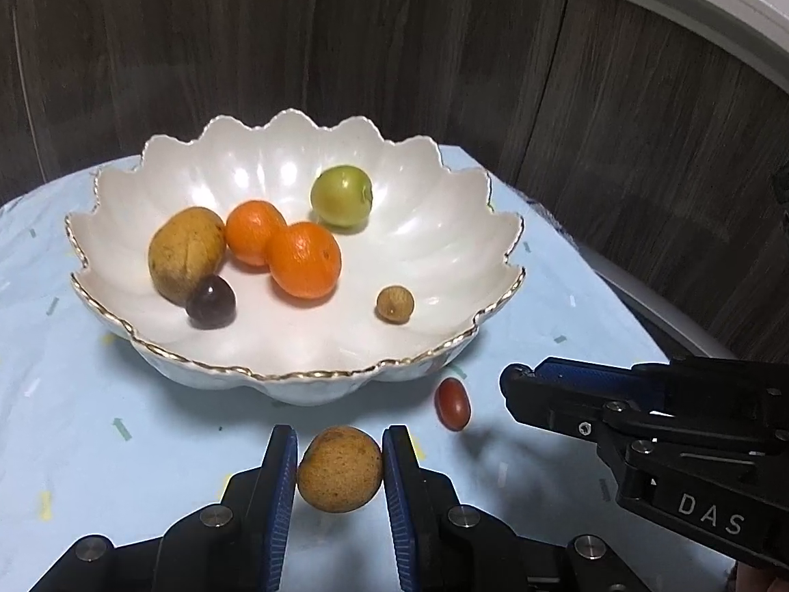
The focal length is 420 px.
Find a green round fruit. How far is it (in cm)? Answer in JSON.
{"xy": [342, 194], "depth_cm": 29.5}
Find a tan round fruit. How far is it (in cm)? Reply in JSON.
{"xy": [342, 463], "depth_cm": 11.3}
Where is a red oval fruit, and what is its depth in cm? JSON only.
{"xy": [452, 401], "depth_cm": 21.7}
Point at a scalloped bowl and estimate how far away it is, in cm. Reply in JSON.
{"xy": [433, 237], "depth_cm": 30.7}
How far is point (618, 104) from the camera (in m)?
0.331
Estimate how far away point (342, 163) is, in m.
0.344
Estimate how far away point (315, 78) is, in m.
0.604
